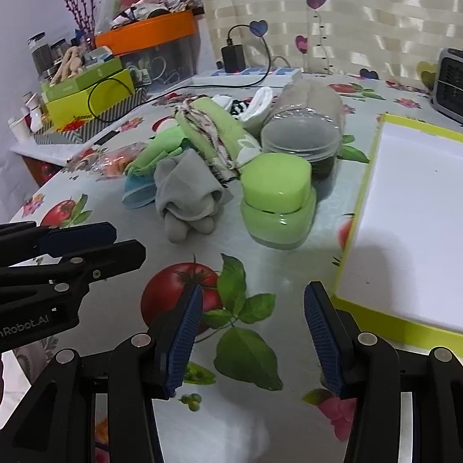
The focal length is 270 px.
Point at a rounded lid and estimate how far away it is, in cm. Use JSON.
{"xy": [275, 182], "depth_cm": 17.7}
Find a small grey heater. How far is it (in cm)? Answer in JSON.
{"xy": [448, 98], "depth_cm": 34.7}
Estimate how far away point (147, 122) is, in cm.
46.6
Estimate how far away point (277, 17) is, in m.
0.498
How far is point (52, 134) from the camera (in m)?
0.503
